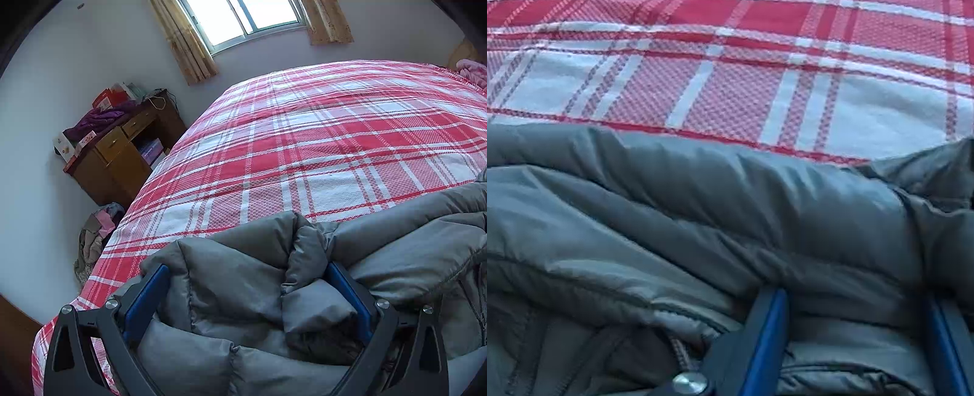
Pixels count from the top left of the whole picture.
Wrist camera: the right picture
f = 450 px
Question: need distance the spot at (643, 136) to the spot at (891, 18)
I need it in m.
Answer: 0.123

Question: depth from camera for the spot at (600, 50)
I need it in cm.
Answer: 18.9

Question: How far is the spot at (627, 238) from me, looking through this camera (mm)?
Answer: 114

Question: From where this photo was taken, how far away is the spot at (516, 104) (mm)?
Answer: 177

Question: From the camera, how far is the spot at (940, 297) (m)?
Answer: 0.093

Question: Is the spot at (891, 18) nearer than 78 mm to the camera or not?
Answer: no

